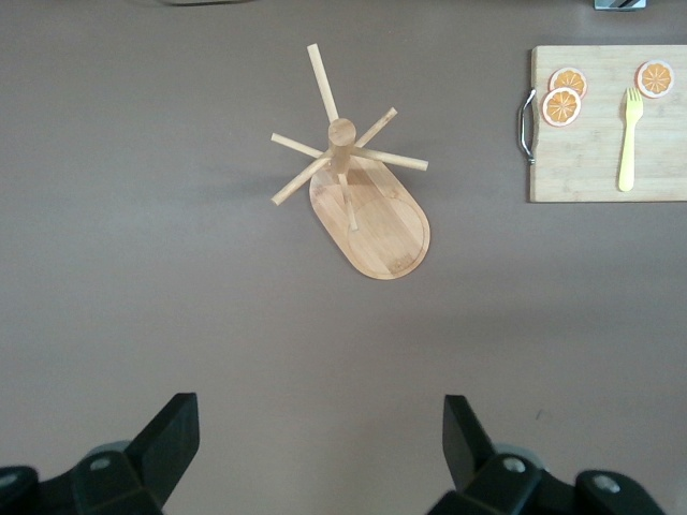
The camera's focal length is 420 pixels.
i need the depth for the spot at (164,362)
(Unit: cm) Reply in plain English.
From where the picture was taken, the spot at (164,362) is about 66.1 centimetres away.
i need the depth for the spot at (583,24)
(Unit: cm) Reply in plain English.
From where the picture was taken, the spot at (583,24) is about 64.6 centimetres away.
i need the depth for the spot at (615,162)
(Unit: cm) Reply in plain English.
From where the picture was taken, the spot at (615,162) is about 64.8 centimetres away.
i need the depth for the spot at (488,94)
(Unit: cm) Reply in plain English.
From where the picture was taken, the spot at (488,94) is about 65.0 centimetres away.
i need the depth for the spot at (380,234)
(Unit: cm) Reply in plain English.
From where the picture was taken, the spot at (380,234) is about 64.8 centimetres away.
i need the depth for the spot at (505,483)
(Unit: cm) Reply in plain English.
From where the picture was taken, the spot at (505,483) is about 10.1 centimetres away.
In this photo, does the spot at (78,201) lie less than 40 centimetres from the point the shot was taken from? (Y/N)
N
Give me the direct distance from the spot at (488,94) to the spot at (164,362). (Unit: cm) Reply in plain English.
The direct distance between the spot at (488,94) and the spot at (164,362) works out to 66.5 centimetres.
